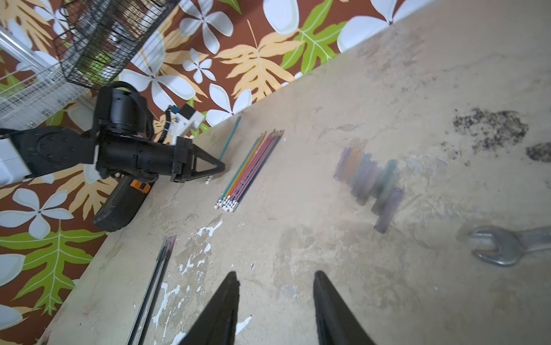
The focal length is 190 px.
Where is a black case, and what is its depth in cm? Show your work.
Position in the image: (119, 209)
Opposite edges: (110, 195), (136, 213)
Span in the image = √((136 − 110)² + (213 − 195)²) = 32 px
Physical span ≈ 10.8 cm
Depth = focal length × physical span ÷ span in the image = 190 × 10.8 ÷ 32 = 64.1 cm
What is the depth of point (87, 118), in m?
0.741
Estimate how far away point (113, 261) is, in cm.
51.6
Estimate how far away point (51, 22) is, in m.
0.558
